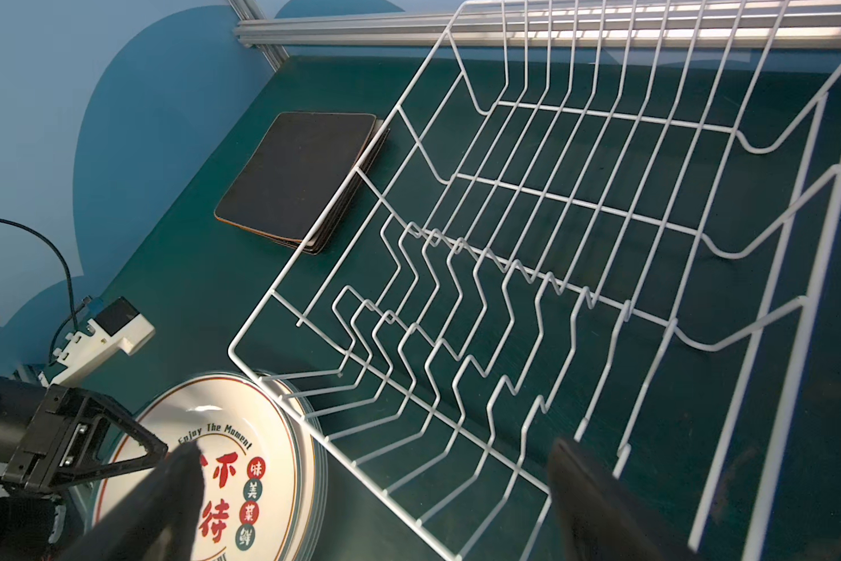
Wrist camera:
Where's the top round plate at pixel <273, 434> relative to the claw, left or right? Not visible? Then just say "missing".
Left.

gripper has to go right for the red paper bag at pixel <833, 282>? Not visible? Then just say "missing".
missing

